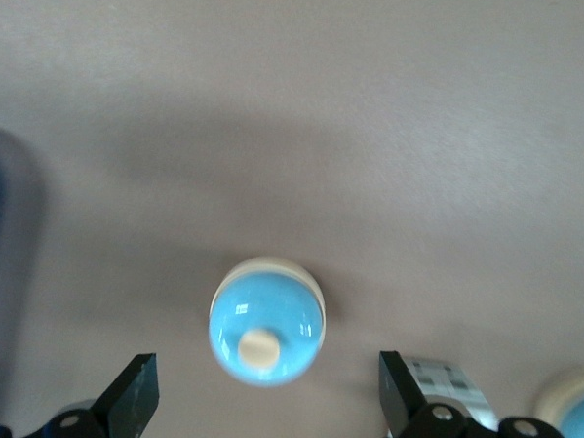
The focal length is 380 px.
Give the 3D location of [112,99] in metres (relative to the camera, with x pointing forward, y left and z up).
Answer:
(0.200, 0.095, 0.064)

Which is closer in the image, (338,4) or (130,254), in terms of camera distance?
(338,4)

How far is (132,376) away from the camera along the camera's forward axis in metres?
0.128

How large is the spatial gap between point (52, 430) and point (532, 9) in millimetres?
252

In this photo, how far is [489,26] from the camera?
183 millimetres

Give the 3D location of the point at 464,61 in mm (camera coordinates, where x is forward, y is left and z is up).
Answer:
(186, -86, 78)

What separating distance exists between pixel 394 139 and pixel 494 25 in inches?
2.81

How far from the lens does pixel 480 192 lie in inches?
7.79

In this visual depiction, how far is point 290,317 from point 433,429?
8.5 cm

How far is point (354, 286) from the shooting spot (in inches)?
8.32

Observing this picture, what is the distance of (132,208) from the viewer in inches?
8.29

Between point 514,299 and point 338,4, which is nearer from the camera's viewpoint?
point 338,4

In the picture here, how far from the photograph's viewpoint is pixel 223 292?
7.72 inches

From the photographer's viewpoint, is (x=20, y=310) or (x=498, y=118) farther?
(x=20, y=310)

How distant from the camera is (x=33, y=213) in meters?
0.215

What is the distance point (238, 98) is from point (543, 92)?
154mm

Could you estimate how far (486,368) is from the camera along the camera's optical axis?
0.216 metres
